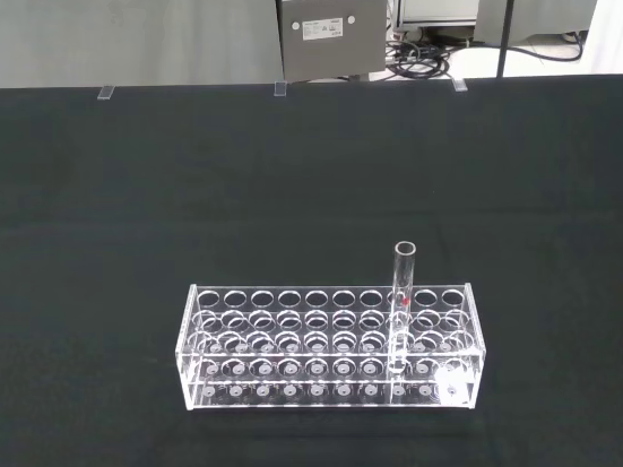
Out of pixel [20, 361] and the test tube at [401, 301], which one is the farther away?
pixel [20, 361]
Out of pixel [545, 404] and pixel [371, 105], which one is the farther away?
pixel [371, 105]
Out of pixel [22, 28] and pixel [413, 54], which one is the farther away?
pixel [413, 54]
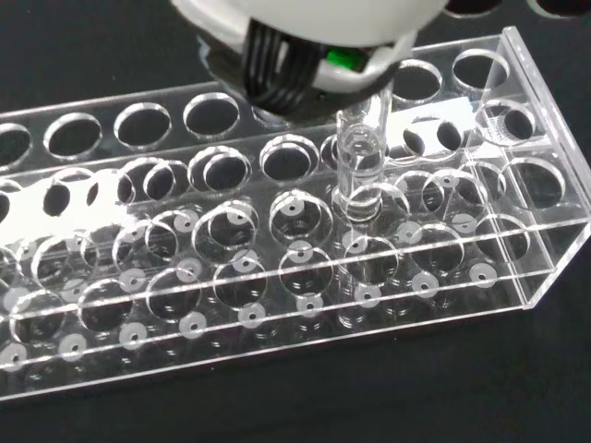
Out of pixel [502, 148] and pixel [64, 25], which one is the farther away?
pixel [64, 25]
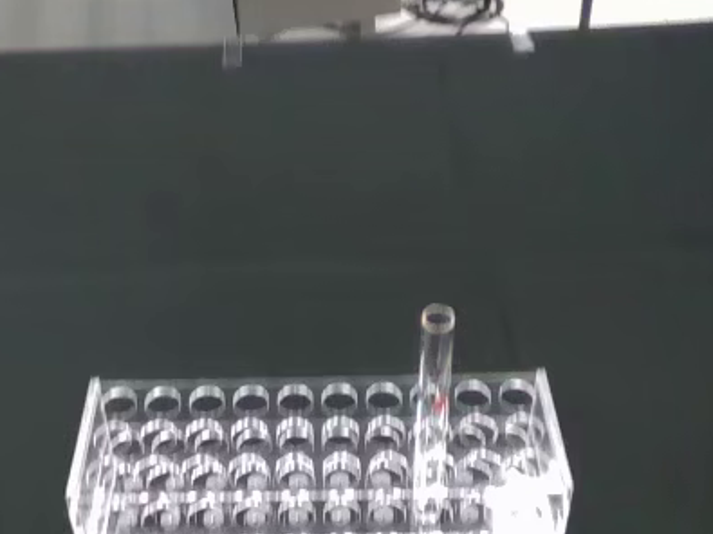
Out of the tube at [435, 385] and pixel [358, 105], which one is the farther away?
pixel [358, 105]
